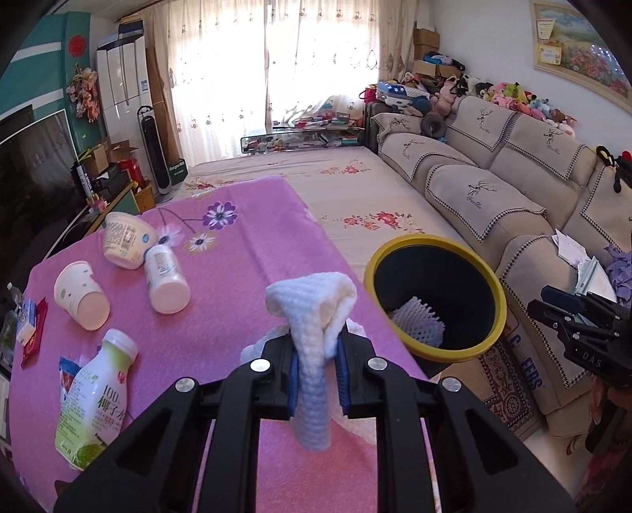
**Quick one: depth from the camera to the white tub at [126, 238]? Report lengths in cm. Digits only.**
24.1

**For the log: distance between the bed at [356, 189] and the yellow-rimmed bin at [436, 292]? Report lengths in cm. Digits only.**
124.6

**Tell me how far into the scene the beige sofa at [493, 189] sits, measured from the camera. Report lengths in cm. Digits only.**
98.7

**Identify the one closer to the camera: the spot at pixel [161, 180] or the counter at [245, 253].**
counter at [245, 253]

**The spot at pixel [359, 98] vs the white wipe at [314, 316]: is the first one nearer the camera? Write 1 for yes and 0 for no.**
0

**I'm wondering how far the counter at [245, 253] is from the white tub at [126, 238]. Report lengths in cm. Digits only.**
16.5

